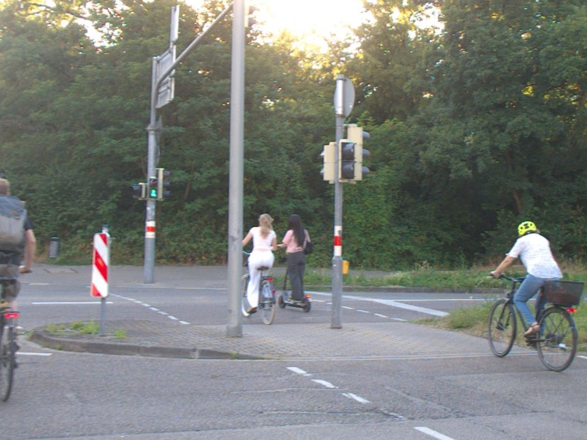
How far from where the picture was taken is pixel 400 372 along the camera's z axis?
935 cm

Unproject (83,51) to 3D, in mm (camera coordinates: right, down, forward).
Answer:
(-7890, -6046, 32345)

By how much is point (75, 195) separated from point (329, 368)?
24947 millimetres

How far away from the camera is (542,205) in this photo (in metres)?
33.7

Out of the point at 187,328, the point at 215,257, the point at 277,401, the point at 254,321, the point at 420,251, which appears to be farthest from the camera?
the point at 420,251

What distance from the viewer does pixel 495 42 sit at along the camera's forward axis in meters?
28.2

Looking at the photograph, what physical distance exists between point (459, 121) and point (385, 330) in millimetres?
18720

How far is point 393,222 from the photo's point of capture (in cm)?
3496

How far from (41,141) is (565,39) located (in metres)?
20.9

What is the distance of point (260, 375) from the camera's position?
350 inches

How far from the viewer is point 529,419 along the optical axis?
23.4 feet

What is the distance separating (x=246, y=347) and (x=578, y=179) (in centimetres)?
2431

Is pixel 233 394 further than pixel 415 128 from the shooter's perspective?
No

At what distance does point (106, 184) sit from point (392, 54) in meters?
14.7

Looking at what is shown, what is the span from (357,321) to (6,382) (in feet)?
26.5

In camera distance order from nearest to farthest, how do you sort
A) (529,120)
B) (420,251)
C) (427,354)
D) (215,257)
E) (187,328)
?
(427,354) < (187,328) < (529,120) < (215,257) < (420,251)

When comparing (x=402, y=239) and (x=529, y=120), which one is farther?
(x=402, y=239)

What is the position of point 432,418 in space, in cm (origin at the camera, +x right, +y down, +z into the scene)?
(118, 160, 723)

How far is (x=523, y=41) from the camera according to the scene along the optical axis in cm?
2824

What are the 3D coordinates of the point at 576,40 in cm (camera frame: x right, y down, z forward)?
(909, -548, 2731)

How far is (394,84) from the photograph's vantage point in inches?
1518

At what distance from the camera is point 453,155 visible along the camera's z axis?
2923 cm

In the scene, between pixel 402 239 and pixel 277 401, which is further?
pixel 402 239
